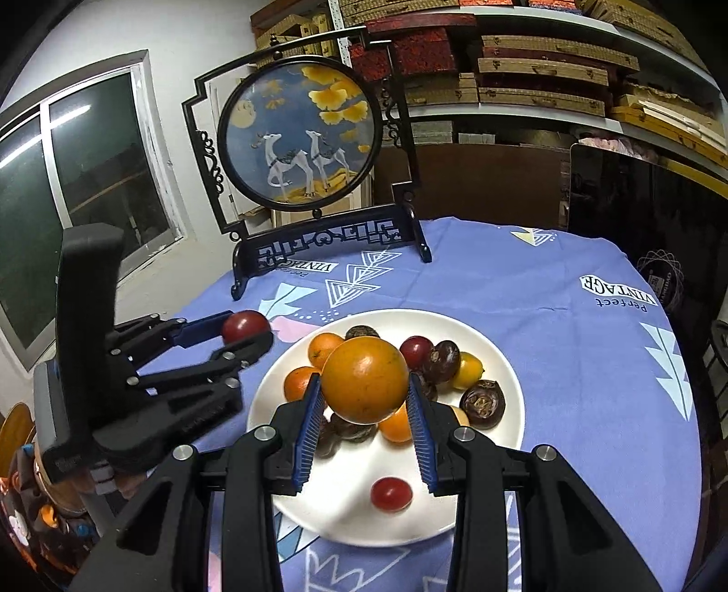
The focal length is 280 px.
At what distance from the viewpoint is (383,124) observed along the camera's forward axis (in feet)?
1.354

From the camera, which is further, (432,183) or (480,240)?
(432,183)

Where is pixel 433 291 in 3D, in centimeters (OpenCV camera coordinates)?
(10.2, -2.8, 41.4)

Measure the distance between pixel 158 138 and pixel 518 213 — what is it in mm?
1682

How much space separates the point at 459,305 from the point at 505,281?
3.84 inches

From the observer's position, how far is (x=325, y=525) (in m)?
0.161

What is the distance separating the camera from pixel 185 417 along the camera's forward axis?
0.327 feet

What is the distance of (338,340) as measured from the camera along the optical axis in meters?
0.293

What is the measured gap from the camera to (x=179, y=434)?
96mm

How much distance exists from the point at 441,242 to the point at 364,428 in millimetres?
430

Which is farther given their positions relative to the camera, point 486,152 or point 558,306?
point 486,152

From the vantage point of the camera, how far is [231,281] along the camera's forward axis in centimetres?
57.7

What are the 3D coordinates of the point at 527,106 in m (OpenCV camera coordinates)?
(0.616, -0.777, 0.721)

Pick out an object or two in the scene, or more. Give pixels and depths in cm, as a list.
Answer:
- orange (365, 380): 10.1 cm

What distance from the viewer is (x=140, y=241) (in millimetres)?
1031

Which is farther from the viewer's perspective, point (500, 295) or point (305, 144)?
point (305, 144)

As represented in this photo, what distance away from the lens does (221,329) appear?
0.661ft
